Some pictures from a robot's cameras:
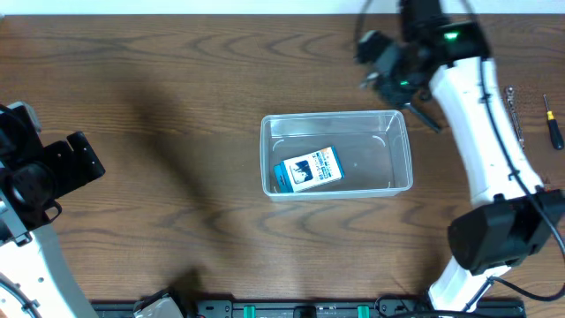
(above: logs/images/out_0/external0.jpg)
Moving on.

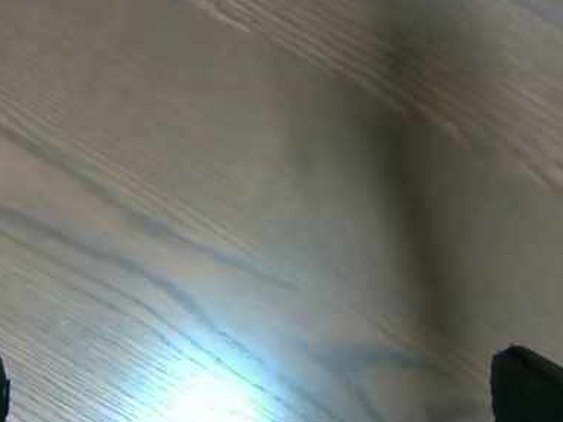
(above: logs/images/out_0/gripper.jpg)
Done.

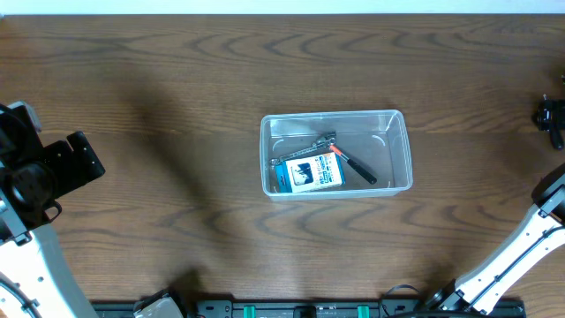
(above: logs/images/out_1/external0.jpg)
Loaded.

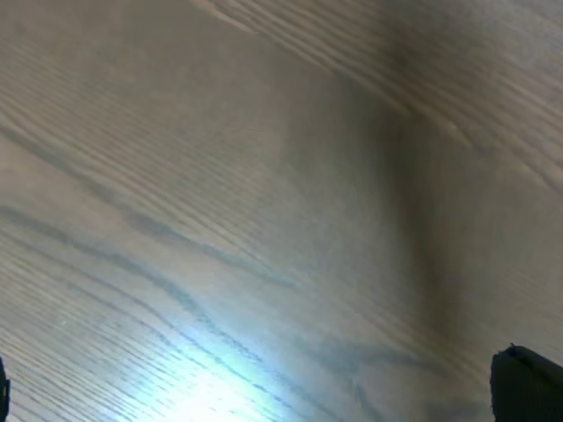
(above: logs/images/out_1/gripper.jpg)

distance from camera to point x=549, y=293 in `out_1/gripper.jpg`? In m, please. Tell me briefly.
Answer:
Roughly 0.416 meters.
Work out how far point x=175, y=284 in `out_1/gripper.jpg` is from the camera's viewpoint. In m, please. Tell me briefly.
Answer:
Estimated at 0.409 meters.
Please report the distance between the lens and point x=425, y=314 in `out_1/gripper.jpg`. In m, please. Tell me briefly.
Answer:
0.412 meters or so.
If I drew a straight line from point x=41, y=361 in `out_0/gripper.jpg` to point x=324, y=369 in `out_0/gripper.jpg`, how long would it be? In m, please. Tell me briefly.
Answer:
The distance is about 0.242 meters.
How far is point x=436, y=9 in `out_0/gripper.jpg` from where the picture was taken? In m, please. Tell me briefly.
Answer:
Roughly 0.444 meters from the viewpoint.
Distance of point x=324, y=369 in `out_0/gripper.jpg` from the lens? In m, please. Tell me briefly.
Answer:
The camera is 0.404 meters from point x=324, y=369 in `out_0/gripper.jpg`.
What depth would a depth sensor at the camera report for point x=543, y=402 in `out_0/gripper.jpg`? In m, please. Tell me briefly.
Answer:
Roughly 0.079 meters.
